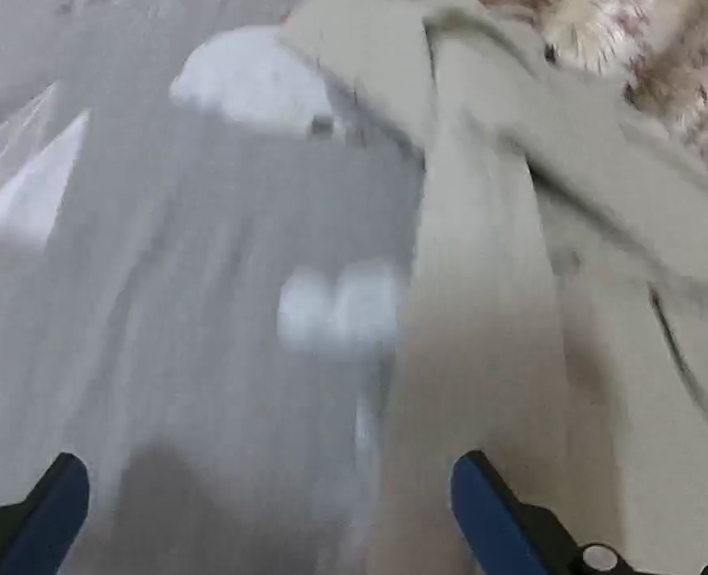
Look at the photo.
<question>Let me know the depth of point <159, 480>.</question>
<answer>124 mm.</answer>
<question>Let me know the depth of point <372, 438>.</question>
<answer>160 mm.</answer>
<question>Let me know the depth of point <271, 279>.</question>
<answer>179 mm.</answer>
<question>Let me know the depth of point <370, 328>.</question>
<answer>185 mm.</answer>
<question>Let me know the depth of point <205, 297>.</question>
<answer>163 mm.</answer>
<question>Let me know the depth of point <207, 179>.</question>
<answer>194 mm.</answer>
